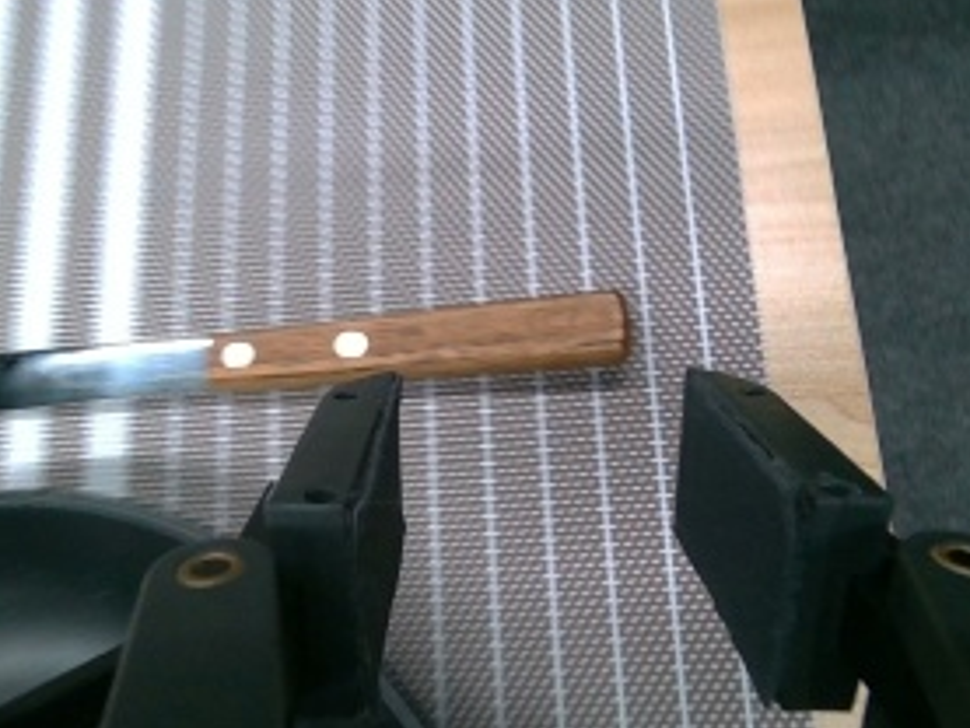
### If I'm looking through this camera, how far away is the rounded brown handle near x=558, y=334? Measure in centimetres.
About 16.5 centimetres

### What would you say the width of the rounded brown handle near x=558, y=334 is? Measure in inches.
About 0.6 inches

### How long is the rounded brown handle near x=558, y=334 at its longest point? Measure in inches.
About 3.7 inches

